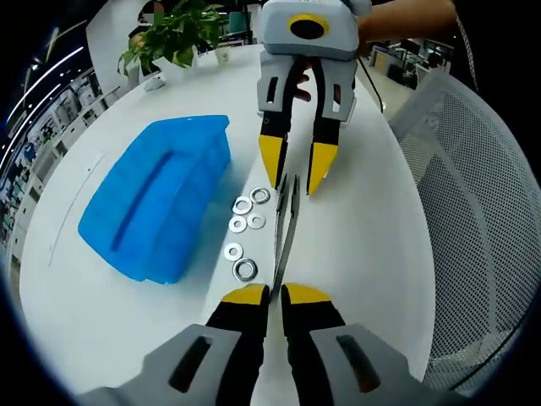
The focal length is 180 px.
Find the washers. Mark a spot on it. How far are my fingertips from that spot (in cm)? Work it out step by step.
Where the fingertips would meet: at (279, 287), depth ≈ 11.6 cm
Washers: at (246, 269), depth ≈ 13.1 cm
Ahead = object depth - fingertip depth = 13.1 - 11.6 = 1.5 cm
Right of the fingertips ≈ -2.5 cm
Down from the fingertips ≈ -0.8 cm
Distance = √(ahead² + right² + down²) = √(1.5² + (-2.5)² + (-0.8)²) = 3.0 cm
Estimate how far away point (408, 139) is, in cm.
24.0
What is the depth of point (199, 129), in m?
0.174
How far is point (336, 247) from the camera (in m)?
0.139
